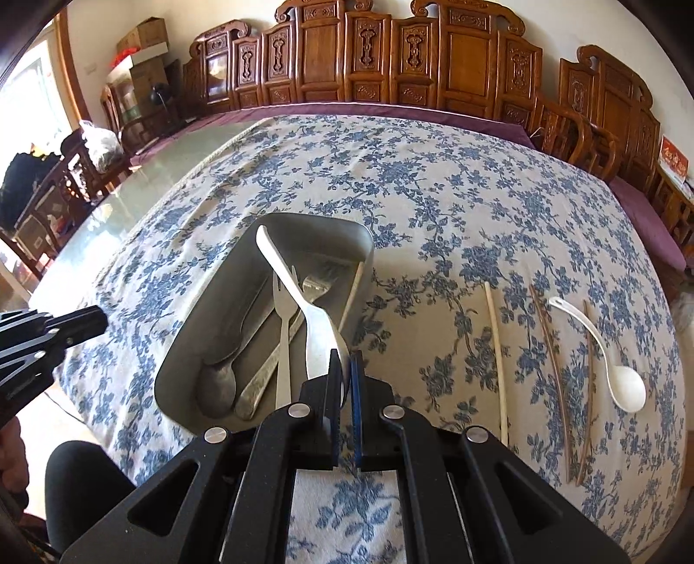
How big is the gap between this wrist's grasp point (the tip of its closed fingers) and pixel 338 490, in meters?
0.108

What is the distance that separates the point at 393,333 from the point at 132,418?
275 millimetres

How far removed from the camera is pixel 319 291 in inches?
9.34

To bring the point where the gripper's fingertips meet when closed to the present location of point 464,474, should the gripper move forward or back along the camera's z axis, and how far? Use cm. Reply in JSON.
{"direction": "back", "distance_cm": 7.2}

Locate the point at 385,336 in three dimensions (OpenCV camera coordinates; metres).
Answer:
(0.034, 0.037, 0.226)

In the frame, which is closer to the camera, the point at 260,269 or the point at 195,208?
the point at 260,269

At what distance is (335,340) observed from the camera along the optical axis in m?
0.133

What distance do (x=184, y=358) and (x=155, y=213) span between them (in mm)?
359

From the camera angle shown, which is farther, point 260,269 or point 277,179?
point 277,179

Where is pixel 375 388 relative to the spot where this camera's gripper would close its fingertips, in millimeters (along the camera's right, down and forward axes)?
(10, -1, -35)

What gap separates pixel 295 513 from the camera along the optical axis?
0.467 ft

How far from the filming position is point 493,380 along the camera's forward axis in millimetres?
192

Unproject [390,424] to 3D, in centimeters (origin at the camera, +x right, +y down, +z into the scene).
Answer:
(1.3, 3.9, 7.2)

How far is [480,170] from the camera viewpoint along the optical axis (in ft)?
1.262

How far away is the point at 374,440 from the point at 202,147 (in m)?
0.770

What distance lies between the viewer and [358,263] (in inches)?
10.53

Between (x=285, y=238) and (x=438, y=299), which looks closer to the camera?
(x=438, y=299)

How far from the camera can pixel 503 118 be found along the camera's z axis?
850 mm

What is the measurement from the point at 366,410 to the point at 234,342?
0.182 m

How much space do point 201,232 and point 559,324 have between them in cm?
46.0

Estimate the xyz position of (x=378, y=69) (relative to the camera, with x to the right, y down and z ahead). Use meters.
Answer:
(0.152, -1.029, 0.907)

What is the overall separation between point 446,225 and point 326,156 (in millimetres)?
256

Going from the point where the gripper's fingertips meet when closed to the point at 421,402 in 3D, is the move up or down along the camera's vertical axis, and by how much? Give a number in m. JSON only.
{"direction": "down", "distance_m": 0.048}

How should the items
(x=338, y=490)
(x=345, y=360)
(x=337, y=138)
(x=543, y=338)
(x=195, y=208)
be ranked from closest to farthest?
(x=345, y=360) → (x=338, y=490) → (x=543, y=338) → (x=195, y=208) → (x=337, y=138)

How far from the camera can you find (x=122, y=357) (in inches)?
8.78

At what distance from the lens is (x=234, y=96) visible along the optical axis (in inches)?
46.37

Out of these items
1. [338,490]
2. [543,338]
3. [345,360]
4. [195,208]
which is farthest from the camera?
[195,208]
